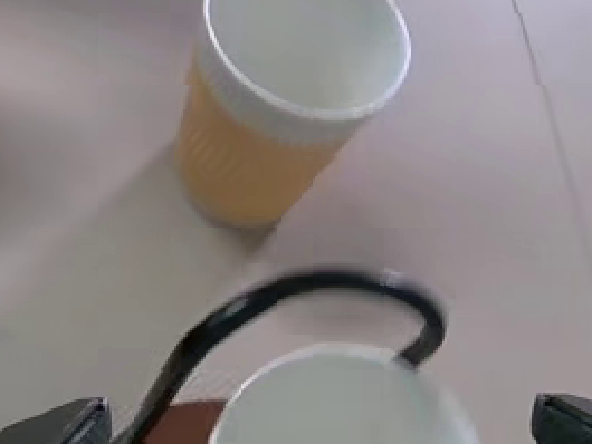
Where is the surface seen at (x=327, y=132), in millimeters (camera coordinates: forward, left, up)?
(294, -10, 28)

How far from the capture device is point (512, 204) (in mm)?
409

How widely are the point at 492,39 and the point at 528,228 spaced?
0.351 ft

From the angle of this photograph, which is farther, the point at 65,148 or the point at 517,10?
the point at 517,10

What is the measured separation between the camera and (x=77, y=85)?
0.359m

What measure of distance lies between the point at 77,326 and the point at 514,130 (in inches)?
9.14

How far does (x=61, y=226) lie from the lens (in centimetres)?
32.7

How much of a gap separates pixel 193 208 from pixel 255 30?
72 millimetres

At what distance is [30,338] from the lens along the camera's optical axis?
30.1cm

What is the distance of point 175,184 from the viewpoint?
354mm

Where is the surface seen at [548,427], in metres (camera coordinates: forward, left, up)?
(0.104, -0.030, -0.024)

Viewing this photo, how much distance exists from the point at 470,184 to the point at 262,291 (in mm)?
228

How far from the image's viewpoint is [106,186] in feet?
1.121

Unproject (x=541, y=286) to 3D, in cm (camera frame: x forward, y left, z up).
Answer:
(39.1, -10.6, -2.9)

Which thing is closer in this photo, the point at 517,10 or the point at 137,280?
the point at 137,280

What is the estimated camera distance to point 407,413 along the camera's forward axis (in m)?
0.229

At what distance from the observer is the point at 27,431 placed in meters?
0.086

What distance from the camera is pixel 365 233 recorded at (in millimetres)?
375

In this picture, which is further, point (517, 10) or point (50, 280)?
point (517, 10)

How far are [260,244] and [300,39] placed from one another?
8.0 centimetres

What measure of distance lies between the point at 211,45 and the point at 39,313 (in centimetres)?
11.1
